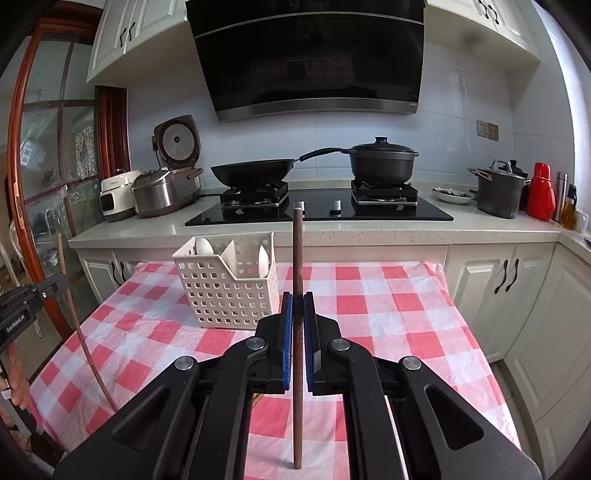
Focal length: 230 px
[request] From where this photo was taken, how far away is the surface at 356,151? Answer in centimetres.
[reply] Approx. 67.8 centimetres.
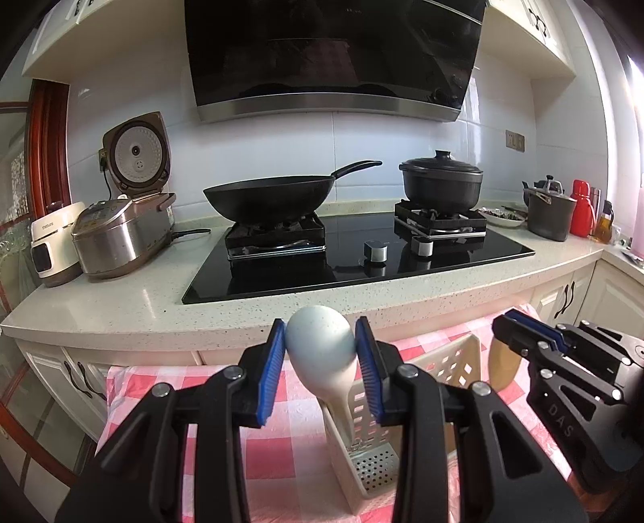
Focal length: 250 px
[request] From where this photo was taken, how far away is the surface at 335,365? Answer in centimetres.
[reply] Approx. 11.1 centimetres.
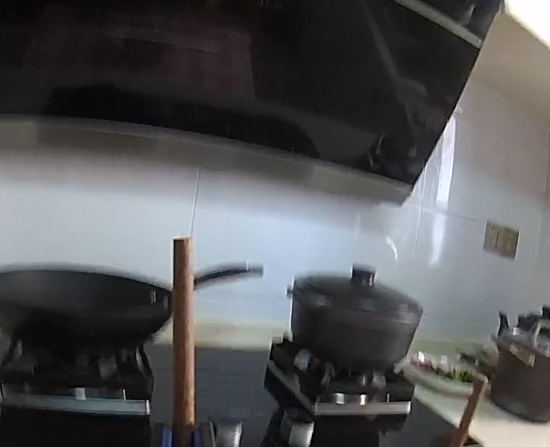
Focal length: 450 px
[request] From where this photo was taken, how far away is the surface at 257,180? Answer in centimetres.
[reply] Approx. 100.2 centimetres.
